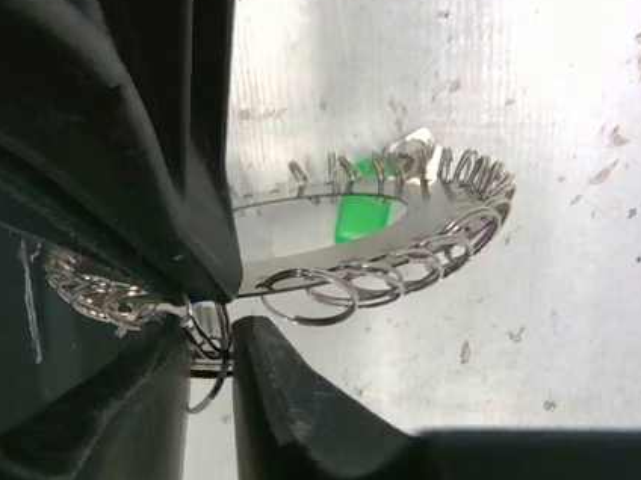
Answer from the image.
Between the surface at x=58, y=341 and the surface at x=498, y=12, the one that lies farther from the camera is the surface at x=58, y=341.
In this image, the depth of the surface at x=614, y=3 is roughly 0.279 m.
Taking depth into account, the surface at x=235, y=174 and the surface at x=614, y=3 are 0.172 m apart.
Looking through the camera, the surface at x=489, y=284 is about 0.311 m away.
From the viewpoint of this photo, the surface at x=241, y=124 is 0.306 m away.
